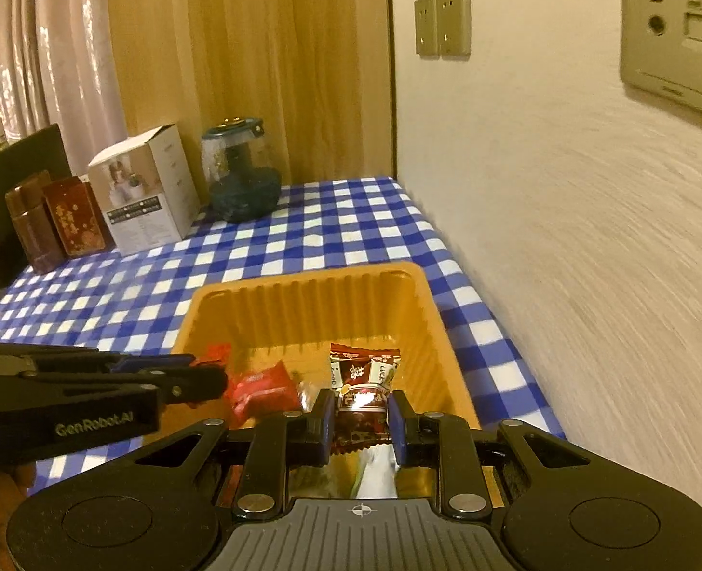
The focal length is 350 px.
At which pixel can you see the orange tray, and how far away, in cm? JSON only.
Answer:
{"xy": [309, 292], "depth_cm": 32.6}

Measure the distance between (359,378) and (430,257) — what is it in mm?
321

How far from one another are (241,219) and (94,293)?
276 mm

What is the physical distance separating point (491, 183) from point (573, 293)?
15.1 cm

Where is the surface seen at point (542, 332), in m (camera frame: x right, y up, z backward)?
(0.160, -0.037, -0.270)

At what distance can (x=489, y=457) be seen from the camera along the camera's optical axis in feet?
0.263

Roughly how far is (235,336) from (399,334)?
0.157m

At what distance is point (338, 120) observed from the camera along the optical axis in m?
0.619

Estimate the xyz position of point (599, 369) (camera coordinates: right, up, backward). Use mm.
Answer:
(169, -54, -198)

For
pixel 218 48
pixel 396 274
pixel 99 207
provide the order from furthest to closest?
1. pixel 99 207
2. pixel 218 48
3. pixel 396 274

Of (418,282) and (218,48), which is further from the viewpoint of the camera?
(218,48)

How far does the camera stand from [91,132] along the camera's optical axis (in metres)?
1.199

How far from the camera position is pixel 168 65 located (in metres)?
0.497

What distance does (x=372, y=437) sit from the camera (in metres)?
0.132

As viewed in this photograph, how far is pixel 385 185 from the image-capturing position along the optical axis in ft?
2.138

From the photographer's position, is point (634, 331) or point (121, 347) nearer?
point (634, 331)

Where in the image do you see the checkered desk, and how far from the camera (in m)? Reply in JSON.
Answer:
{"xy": [313, 229], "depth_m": 0.536}

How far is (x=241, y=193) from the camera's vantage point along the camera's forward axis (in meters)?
0.548

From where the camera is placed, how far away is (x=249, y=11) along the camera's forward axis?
471mm
